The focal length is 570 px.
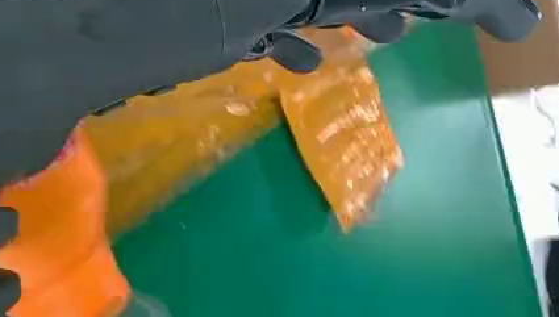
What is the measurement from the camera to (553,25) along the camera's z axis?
0.724 meters

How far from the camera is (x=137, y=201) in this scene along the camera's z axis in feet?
1.064

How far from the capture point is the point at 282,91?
422mm

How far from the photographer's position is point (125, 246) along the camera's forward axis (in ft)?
1.032

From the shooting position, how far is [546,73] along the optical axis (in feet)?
2.454

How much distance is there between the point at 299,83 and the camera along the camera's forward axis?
1.429 feet
